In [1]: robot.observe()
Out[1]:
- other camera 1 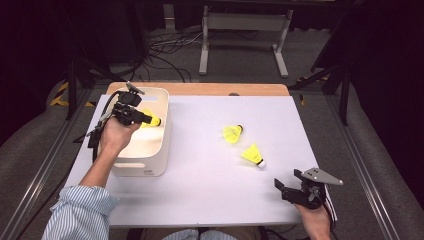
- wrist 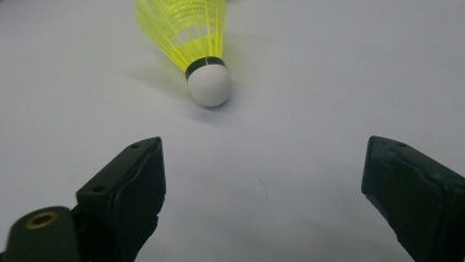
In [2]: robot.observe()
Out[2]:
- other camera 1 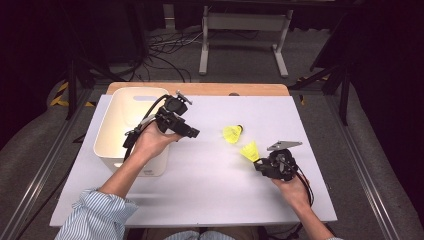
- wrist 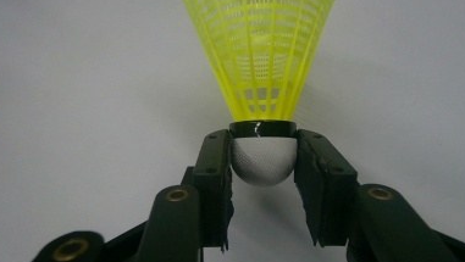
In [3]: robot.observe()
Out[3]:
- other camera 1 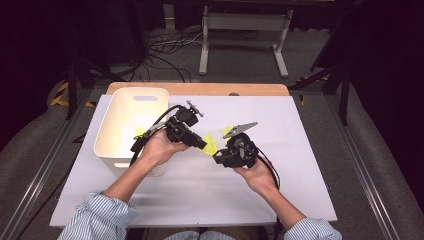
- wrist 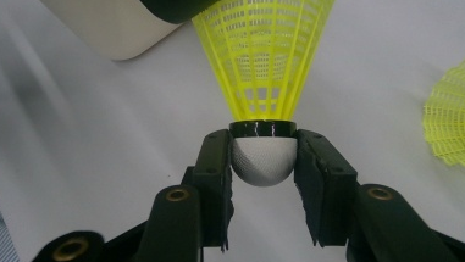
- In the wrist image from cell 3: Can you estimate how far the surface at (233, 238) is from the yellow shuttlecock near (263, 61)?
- It comes to 13.0 centimetres.
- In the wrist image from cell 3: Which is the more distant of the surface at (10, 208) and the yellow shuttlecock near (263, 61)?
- The surface at (10, 208), it's more distant.
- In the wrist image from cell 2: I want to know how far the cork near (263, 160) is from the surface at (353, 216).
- It's about 2.8 centimetres.
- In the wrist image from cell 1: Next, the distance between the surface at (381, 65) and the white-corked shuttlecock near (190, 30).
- Looks like 13.1 centimetres.
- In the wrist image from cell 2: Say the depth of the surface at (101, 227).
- The camera is 13.4 centimetres from the surface at (101, 227).
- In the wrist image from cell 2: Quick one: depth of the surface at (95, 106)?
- I'd estimate 16.3 centimetres.
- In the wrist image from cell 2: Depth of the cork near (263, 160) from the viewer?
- I'd estimate 7.8 centimetres.
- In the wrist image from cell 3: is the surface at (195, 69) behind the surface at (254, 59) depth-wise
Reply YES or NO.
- YES
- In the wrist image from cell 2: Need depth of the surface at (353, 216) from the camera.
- The surface at (353, 216) sits about 6.6 centimetres away.
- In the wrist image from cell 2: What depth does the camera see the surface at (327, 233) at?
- 7.0 centimetres.
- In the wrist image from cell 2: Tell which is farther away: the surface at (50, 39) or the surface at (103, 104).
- The surface at (50, 39) is further away.
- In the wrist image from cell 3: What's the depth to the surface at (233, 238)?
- The surface at (233, 238) sits about 17.4 centimetres away.
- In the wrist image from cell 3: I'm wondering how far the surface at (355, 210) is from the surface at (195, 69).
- Roughly 19.6 centimetres in a straight line.
